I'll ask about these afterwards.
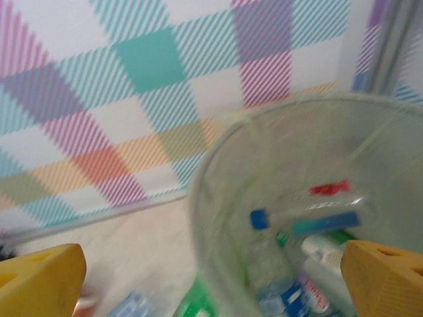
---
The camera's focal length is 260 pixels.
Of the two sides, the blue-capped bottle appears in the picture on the right.
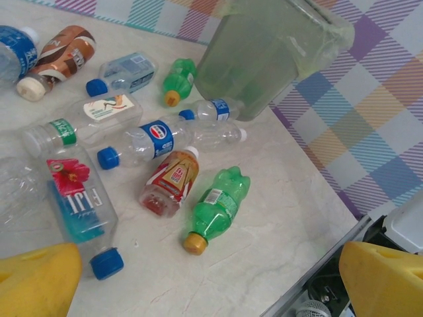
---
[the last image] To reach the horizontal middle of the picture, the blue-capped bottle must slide right.
